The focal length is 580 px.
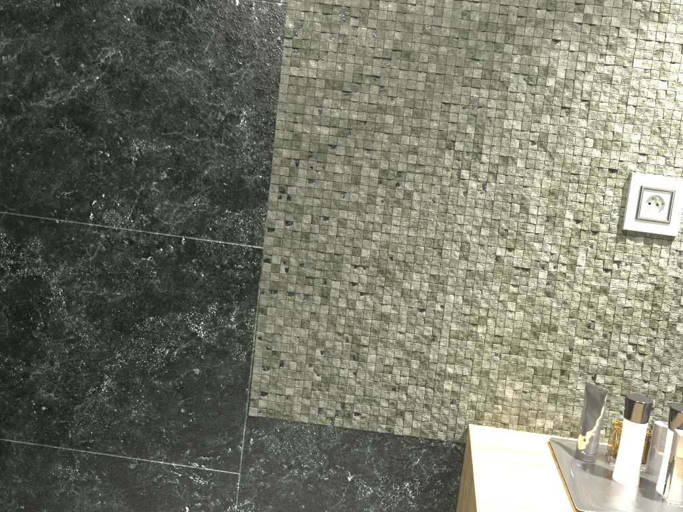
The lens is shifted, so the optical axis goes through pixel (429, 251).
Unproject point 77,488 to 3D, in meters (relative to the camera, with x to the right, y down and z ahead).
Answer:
(-0.86, 0.58, 1.42)

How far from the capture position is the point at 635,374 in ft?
4.41

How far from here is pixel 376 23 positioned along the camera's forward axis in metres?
1.29

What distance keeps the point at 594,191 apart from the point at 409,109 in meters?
0.45

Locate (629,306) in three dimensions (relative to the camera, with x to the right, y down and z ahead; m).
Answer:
(0.46, 0.12, 1.33)

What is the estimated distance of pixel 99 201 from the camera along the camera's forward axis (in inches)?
53.3

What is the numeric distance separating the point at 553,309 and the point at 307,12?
87cm

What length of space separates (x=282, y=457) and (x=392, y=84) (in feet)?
2.99

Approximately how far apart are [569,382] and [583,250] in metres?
0.31

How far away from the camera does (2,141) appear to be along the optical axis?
135cm

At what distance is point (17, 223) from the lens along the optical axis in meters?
1.36

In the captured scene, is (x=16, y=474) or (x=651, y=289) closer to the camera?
(x=651, y=289)

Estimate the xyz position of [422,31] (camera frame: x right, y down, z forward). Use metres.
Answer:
(-0.01, -0.49, 1.30)

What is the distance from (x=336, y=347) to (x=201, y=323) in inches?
12.7

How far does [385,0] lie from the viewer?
1289 millimetres

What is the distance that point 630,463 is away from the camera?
45.1 inches

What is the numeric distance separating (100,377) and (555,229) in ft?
3.70

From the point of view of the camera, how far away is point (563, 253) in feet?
4.35

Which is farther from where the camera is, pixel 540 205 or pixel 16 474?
pixel 16 474

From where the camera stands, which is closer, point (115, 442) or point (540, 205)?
point (540, 205)

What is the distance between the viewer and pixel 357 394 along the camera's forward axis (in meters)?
1.37
